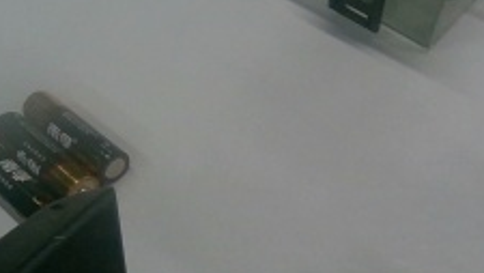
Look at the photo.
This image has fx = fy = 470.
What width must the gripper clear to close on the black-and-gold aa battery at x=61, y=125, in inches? 0.5 inches
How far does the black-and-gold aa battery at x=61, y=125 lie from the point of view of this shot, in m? 0.184 metres
